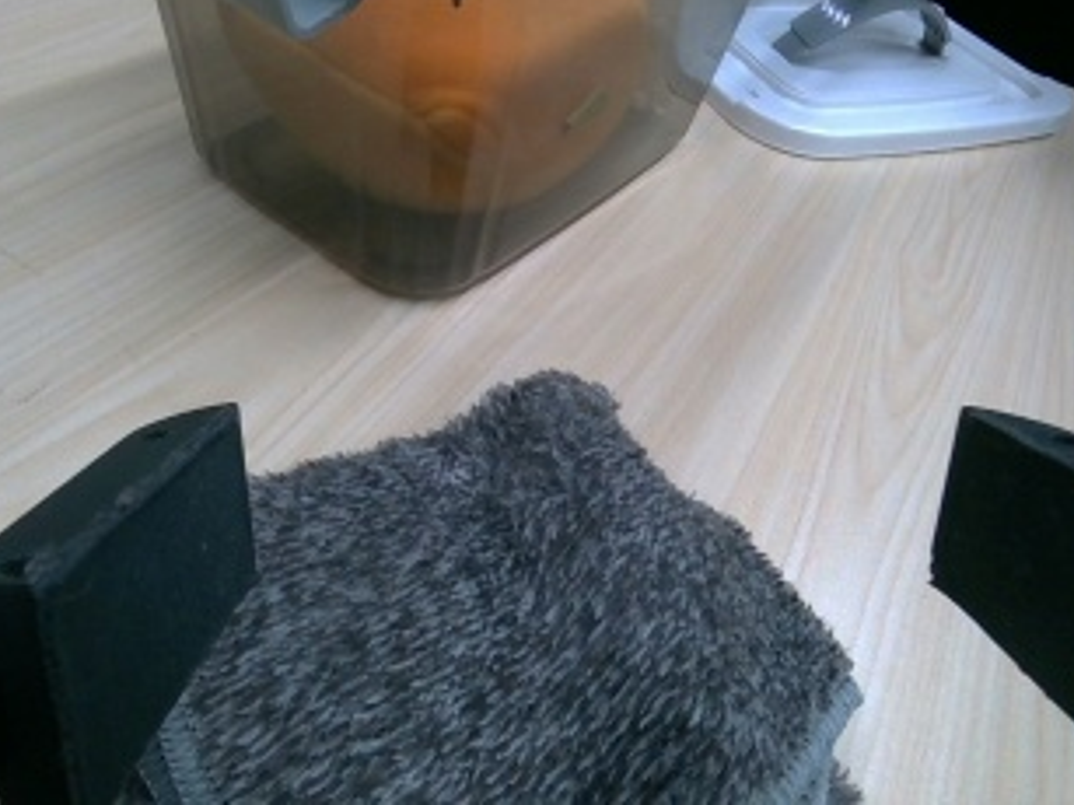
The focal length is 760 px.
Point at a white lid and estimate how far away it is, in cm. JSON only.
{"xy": [872, 96], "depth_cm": 39.4}
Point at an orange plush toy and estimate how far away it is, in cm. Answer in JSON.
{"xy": [456, 96], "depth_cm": 19.9}
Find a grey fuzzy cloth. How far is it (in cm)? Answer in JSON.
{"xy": [523, 635], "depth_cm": 15.0}
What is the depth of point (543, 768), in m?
0.14
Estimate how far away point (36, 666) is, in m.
0.06
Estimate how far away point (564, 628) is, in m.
0.15
